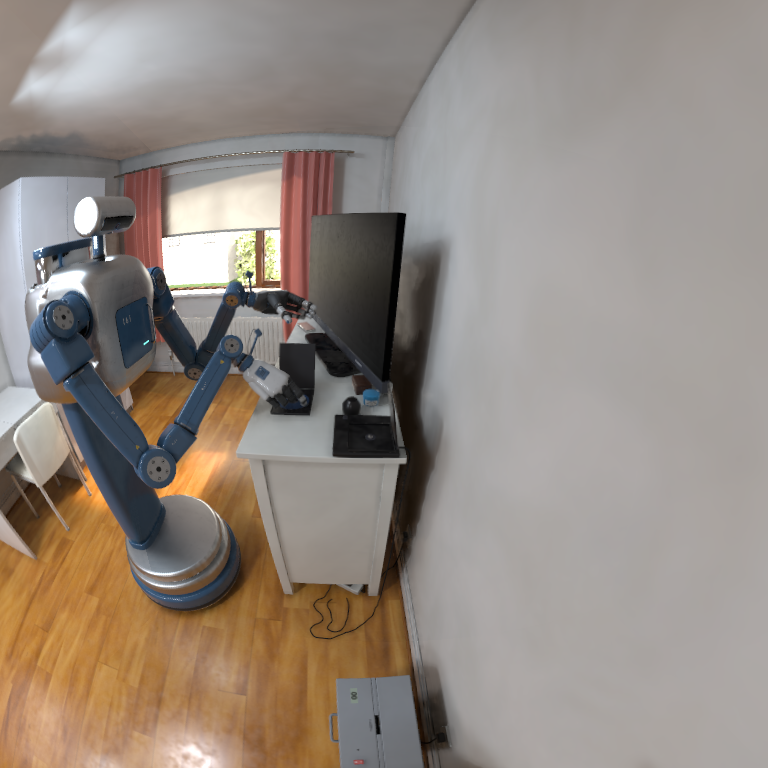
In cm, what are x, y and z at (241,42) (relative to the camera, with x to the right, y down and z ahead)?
(-60.4, -144.7, 74.5)

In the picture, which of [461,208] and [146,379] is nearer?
[461,208]

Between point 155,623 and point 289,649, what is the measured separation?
67.9cm

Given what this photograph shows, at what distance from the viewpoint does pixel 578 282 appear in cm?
38.9

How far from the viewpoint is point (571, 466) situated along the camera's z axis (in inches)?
15.66

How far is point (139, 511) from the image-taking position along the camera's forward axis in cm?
107.1

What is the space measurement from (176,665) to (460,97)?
2.473 meters

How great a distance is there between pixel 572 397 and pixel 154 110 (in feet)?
8.652

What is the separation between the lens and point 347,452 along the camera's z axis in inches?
34.92

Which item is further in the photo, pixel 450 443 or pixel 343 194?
pixel 343 194

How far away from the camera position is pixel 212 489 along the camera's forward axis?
1870 mm

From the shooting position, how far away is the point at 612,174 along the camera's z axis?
28.4cm

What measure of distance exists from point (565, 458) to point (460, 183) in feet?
2.744

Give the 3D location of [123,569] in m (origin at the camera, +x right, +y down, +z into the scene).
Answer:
(-1.422, 1.013, 1.186)

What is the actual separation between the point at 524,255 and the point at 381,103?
6.325 ft

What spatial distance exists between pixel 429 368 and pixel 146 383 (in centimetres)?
326.4

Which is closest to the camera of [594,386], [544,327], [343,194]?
[594,386]

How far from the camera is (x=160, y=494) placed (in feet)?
5.675

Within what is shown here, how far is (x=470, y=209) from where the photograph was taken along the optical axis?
78.4 cm

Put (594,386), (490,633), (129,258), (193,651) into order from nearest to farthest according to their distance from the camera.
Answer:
1. (594,386)
2. (490,633)
3. (129,258)
4. (193,651)

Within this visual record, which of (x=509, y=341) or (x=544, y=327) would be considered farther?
(x=509, y=341)

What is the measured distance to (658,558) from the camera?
21.9 cm

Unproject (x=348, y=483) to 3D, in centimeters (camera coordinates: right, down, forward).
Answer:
(-11.2, 31.5, 100.3)
